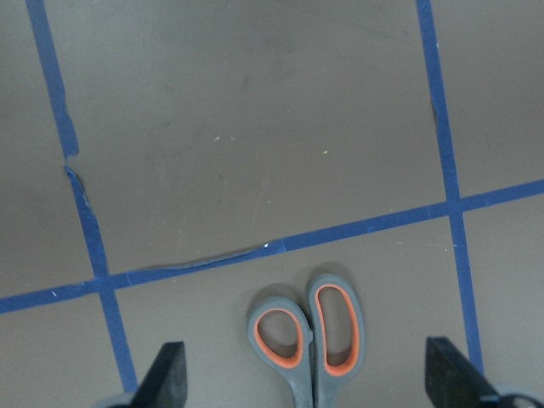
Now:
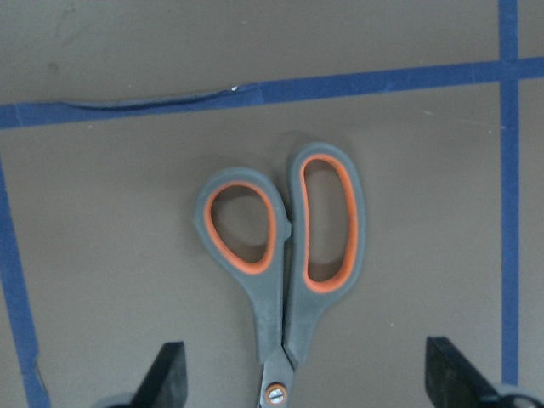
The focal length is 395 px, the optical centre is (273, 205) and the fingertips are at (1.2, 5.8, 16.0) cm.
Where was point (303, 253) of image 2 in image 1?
[323, 350]
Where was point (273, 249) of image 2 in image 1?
[302, 350]
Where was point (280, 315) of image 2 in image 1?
[310, 394]
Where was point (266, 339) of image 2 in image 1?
out of view
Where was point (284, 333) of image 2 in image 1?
[314, 405]
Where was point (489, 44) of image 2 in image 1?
[438, 192]
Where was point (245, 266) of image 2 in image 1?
[284, 363]
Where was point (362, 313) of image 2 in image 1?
[368, 384]
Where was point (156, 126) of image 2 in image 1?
[217, 275]
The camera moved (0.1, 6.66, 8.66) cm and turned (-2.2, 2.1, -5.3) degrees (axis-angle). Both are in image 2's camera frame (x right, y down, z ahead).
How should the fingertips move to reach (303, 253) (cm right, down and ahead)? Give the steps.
Match in image 1: (323, 350)
Lens distortion: small
Corrected for the turn = (323, 350) rotated by (2.2, -2.1, 5.3) degrees = (295, 336)
Shift in y = 336 − 253 = 83 px
Pixels from centre = 336 − 205 = 131 px
Depth = (focal length × move down − pixels from centre × move ahead) ÷ shift = (395 × 6.66 − 131 × 8.66) ÷ 83 = (2630.7 − 1134.46) ÷ 83 = 1496.24 ÷ 83 = 18.0 cm
Right of the camera = (x − centre x) × depth ÷ focal length = (303 − 273) × 18.0 ÷ 395 = 1.4 cm
Down from the camera = (y − centre y) × depth ÷ focal length = (253 − 205) × 18.0 ÷ 395 = 2.2 cm
From the fingertips = (right, down, depth) − fingertips = (1.4, 2.2, 18.0) − (1.2, 5.8, 16.0) = (0.2, -3.6, 2.0) cm
Between the fingers? no
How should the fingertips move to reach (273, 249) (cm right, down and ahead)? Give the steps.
Match in image 1: (302, 350)
Lens distortion: small
Corrected for the turn = (302, 350) rotated by (2.2, -2.1, 5.3) degrees = (275, 334)
Shift in y = 334 − 249 = 85 px
Pixels from centre = 334 − 205 = 129 px
Depth = (focal length × move down − pixels from centre × move ahead) ÷ shift = (395 × 6.66 − 129 × 8.66) ÷ 85 = (2630.7 − 1117.14) ÷ 85 = 1513.56 ÷ 85 = 17.8 cm
Right of the camera = (x − centre x) × depth ÷ focal length = (273 − 273) × 17.8 ÷ 395 = 0.0 cm
Down from the camera = (y − centre y) × depth ÷ focal length = (249 − 205) × 17.8 ÷ 395 = 2.0 cm
From the fingertips = (right, down, depth) − fingertips = (0.0, 2.0, 17.8) − (1.2, 5.8, 16.0) = (-1.2, -3.8, 1.8) cm
Between the fingers? no
